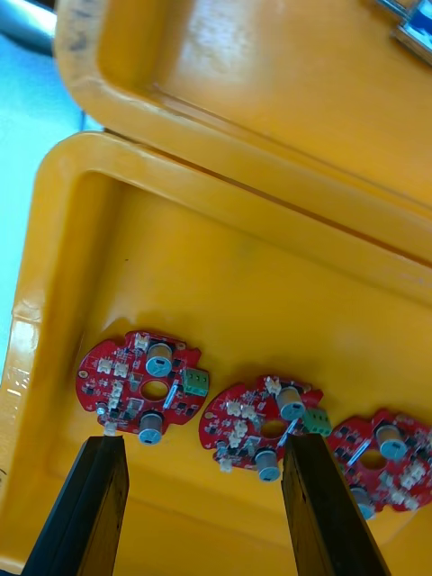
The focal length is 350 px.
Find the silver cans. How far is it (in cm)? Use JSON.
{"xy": [159, 354], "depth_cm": 21.8}
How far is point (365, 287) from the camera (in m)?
0.217
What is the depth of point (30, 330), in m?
0.182
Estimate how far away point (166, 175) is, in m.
0.136
